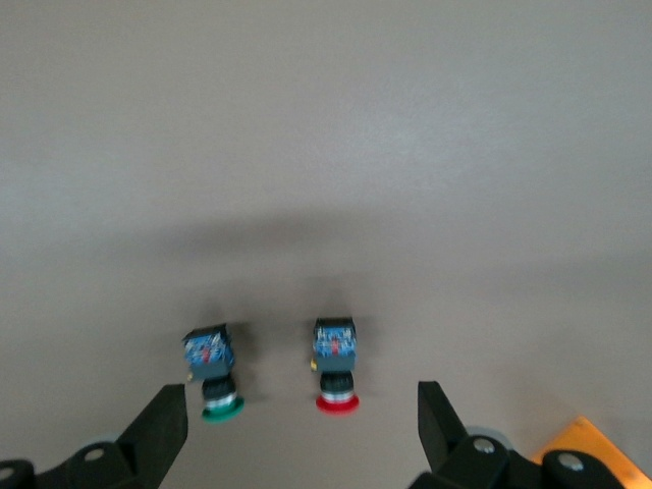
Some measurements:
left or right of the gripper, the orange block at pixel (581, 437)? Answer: right
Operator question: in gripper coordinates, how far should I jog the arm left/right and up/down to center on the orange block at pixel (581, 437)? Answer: right: 23.4 centimetres, down: 12.8 centimetres
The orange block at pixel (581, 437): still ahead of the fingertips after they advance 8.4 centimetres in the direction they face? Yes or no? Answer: yes
